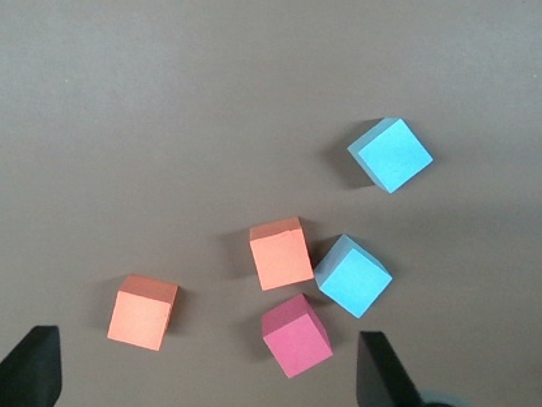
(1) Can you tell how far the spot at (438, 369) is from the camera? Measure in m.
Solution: approx. 0.676 m
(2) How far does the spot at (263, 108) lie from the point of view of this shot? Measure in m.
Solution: approx. 0.595 m
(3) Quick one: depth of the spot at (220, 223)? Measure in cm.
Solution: approx. 62.1 cm
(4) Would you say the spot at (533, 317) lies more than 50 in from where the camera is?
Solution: no
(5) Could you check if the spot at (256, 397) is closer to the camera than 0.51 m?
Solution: no
